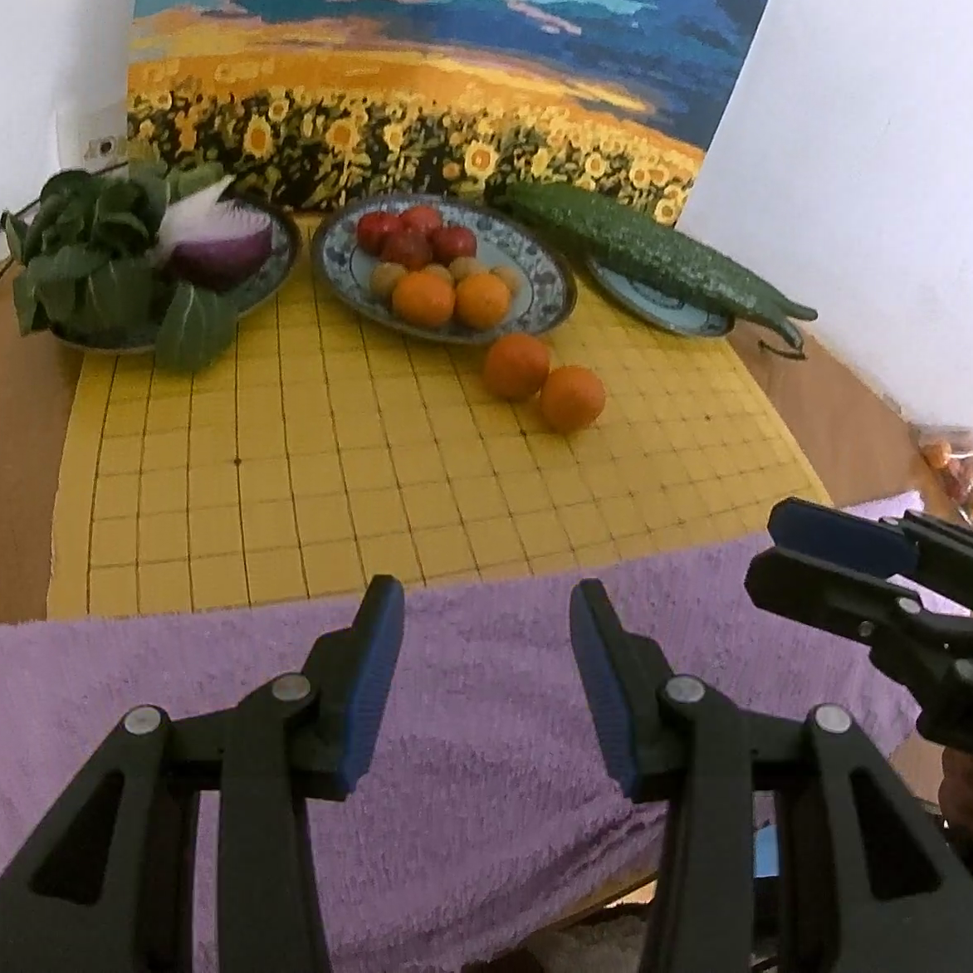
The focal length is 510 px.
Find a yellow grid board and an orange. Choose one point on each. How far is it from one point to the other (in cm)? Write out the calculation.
Yellow grid board: at (339, 450), depth ≈ 23.0 cm
Orange: at (515, 371), depth ≈ 25.7 cm
Difference across the image ≈ 9.2 cm
Depth difference = 25.7 - 23.0 = 2.7 cm
Distance = √(difference across the image² + depth difference²) = √(9.2² + 2.7²) = 9.6 cm
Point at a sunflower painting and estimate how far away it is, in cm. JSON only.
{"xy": [335, 45], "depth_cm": 25.2}
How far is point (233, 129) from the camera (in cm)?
27.5
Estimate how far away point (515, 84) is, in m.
0.311
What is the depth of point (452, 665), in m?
0.178
